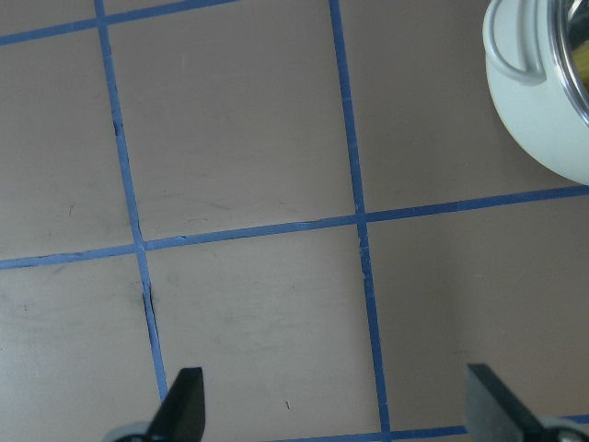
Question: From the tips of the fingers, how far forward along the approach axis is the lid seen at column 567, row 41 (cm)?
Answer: 13.2 cm

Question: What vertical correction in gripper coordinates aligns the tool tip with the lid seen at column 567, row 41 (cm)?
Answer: up 16.2 cm

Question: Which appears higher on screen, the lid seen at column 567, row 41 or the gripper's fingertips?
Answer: the lid seen at column 567, row 41

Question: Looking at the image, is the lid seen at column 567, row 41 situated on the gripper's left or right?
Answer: right

